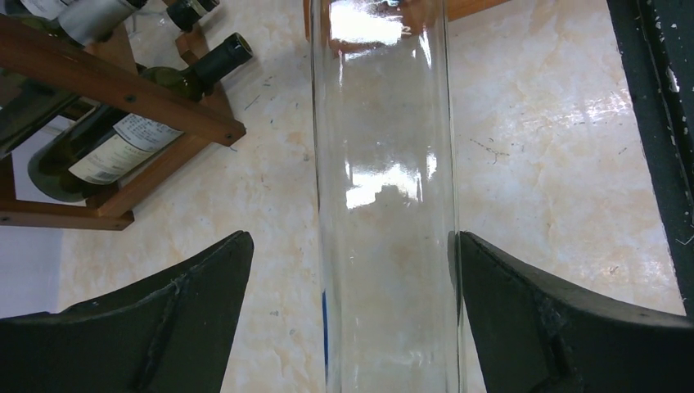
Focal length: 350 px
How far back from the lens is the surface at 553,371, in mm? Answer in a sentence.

Along the camera's viewing axis, the surface at 553,371 is 77mm out.

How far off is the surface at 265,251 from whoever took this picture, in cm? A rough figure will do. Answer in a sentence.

From where the picture was taken, the surface at 265,251 is about 36cm away.

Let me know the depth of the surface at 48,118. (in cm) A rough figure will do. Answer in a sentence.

The camera is separated from the surface at 48,118 by 32cm.

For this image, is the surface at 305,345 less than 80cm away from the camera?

Yes.

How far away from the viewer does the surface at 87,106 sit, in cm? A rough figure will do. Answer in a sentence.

The distance from the camera to the surface at 87,106 is 43cm.

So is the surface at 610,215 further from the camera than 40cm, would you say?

No.

